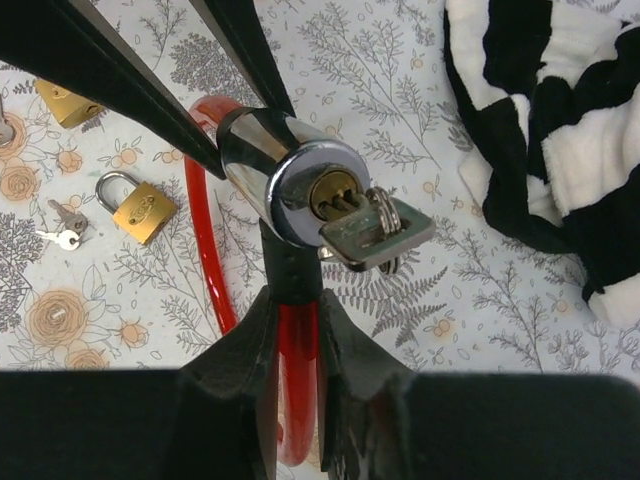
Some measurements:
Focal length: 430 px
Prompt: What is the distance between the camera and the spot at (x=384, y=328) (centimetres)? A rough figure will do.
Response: 32cm

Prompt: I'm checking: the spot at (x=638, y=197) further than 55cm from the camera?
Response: no

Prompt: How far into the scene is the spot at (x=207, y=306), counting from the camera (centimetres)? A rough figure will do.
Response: 31cm

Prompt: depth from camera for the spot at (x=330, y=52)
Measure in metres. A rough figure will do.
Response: 0.36m

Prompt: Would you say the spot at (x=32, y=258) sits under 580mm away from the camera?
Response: yes

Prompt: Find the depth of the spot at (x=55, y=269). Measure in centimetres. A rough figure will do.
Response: 30cm

